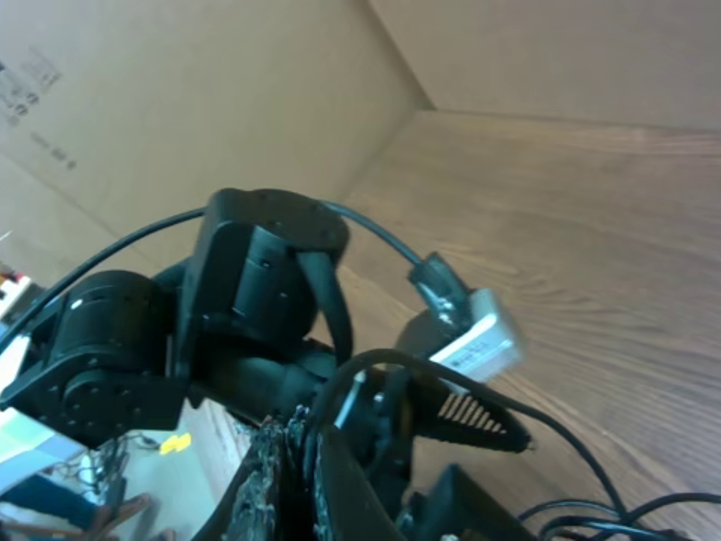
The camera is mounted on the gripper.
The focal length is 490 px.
Find the depth of the spot at [6, 439]. A rough figure will do.
=> Approx. 23 centimeters
Tell me if the spot at [425, 477] is nearer to the camera than 36 centimeters. Yes or no?
=> No
hey which is further back, the spot at [284, 441] or the spot at [320, 145]
=> The spot at [320, 145]
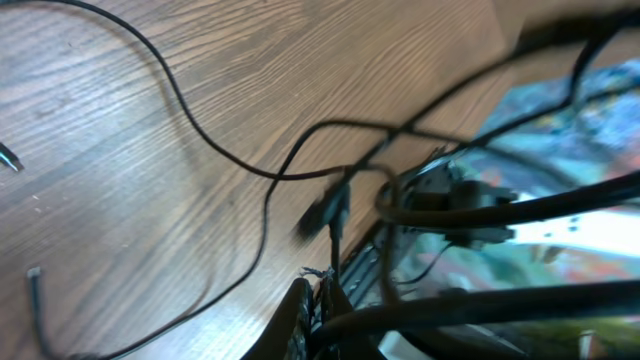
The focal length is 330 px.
Find the depth of the spot at [596, 259]. A rough figure will do.
=> Approx. 101 centimeters
Tell me if the spot at [40, 150] is nearer to the camera than 20 centimeters. Yes or no?
=> No
hey which is further back, the spot at [263, 59] or the spot at [71, 326]
=> The spot at [263, 59]
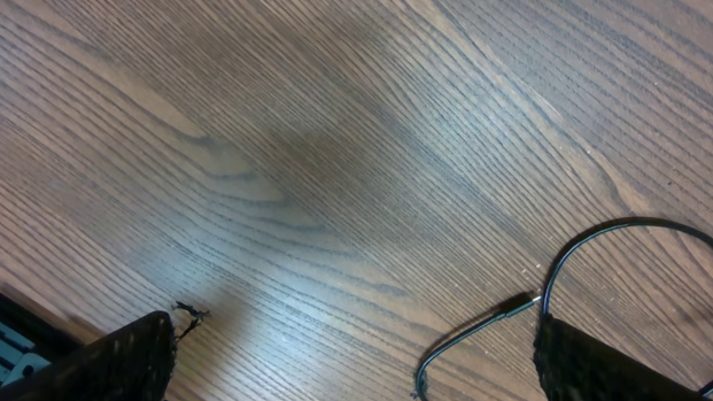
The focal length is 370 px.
Find the depth of the spot at [305, 122]. A rough figure will do.
=> Approx. 26 centimeters
Tell me if the spot at [107, 319] is nearer to the camera than 60 centimeters. Yes or no?
=> Yes
